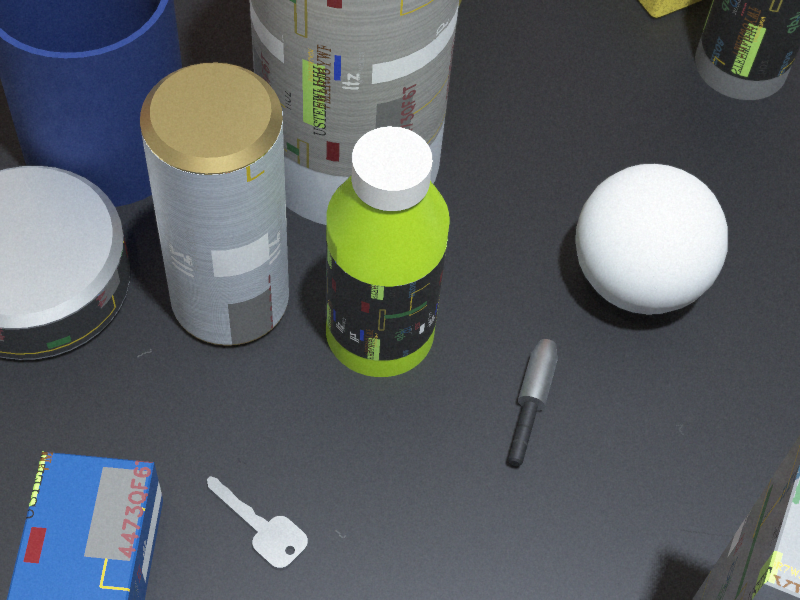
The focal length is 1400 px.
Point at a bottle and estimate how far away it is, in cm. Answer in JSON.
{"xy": [385, 255], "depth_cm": 54.0}
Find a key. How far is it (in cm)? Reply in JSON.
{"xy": [268, 533], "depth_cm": 57.4}
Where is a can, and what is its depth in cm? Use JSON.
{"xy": [219, 199], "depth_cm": 52.5}
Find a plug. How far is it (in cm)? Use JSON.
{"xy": [533, 395], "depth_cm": 60.4}
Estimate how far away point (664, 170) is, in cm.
60.7
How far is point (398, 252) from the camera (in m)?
0.540
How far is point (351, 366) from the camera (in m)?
0.617
